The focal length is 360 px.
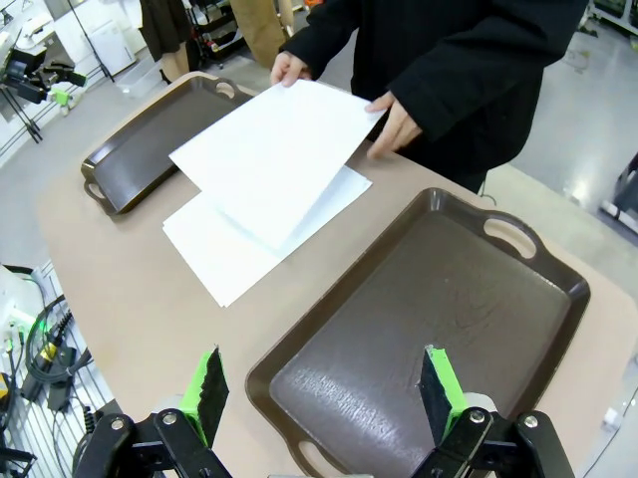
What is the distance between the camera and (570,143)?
1714 millimetres

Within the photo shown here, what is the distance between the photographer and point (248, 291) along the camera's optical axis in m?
0.498

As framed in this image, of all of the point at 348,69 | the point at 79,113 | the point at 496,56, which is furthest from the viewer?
the point at 79,113

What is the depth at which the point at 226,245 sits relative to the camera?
0.547 metres

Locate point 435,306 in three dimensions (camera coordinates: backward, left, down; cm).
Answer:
(-43.8, -14.5, 7.1)

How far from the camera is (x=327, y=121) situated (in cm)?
55.2

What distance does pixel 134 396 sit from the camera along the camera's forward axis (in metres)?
0.435

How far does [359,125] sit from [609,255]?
5.003 ft

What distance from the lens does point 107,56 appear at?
304.2cm

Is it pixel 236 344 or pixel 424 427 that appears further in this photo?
pixel 236 344

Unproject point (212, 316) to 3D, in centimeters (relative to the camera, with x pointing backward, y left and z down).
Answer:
(-48.5, 15.2, 9.3)

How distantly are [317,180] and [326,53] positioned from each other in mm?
299

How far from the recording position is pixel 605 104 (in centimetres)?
184.3

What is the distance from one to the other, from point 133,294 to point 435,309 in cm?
45.9

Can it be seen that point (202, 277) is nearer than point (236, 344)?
No

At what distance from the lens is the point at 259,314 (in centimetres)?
47.7

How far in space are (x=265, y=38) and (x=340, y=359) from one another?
2.031 m

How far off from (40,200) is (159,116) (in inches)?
15.75

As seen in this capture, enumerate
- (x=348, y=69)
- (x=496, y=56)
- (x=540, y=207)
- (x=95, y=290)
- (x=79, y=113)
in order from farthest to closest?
(x=79, y=113), (x=348, y=69), (x=540, y=207), (x=95, y=290), (x=496, y=56)

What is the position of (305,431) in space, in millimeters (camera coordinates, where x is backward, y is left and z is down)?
(-379, 18, 209)

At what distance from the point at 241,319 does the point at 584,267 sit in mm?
495

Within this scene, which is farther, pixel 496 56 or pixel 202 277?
pixel 202 277

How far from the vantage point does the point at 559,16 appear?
0.327 metres
